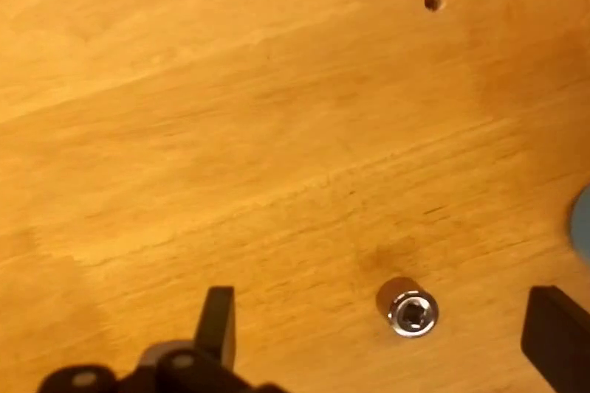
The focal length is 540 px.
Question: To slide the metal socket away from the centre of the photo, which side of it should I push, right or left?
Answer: Left.

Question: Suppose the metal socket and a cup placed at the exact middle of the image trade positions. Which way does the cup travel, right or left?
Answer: Right.

